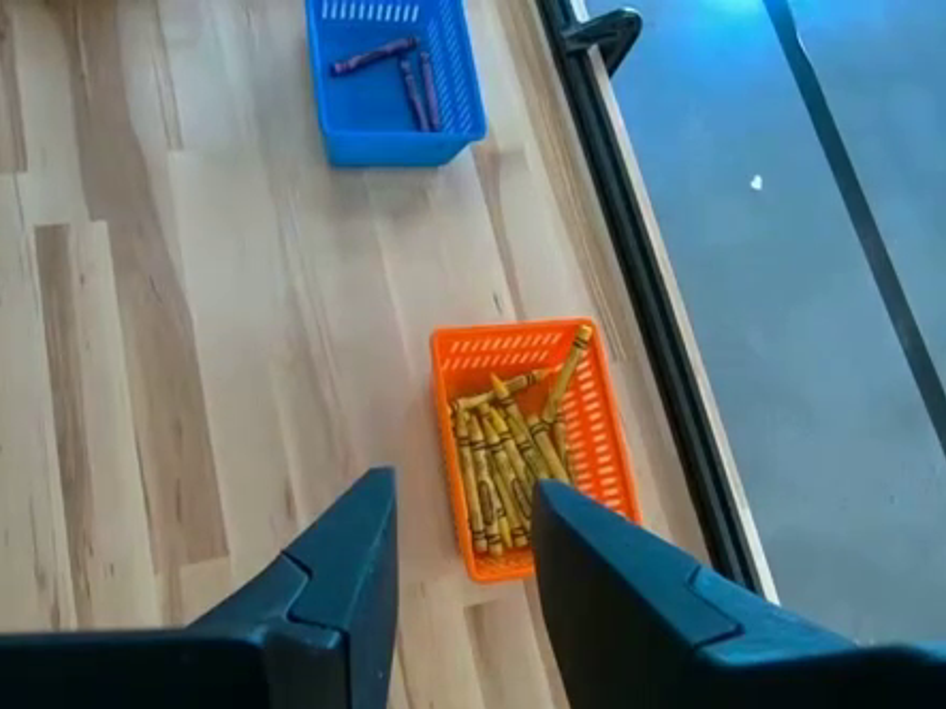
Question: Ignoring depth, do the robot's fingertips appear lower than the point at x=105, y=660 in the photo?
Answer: no

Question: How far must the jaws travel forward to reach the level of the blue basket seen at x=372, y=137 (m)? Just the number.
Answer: 0.396

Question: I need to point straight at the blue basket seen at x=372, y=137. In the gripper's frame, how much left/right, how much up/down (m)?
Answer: 0.039 left, then 0.049 up

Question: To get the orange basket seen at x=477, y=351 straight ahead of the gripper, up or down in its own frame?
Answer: down

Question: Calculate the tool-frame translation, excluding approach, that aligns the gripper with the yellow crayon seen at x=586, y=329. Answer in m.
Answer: 0.099 right, then 0.066 down

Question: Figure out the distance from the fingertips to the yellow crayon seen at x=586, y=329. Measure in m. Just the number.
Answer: 0.353

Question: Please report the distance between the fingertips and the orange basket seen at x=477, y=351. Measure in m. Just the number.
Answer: 0.338

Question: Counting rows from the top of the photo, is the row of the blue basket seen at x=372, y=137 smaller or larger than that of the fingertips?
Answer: smaller

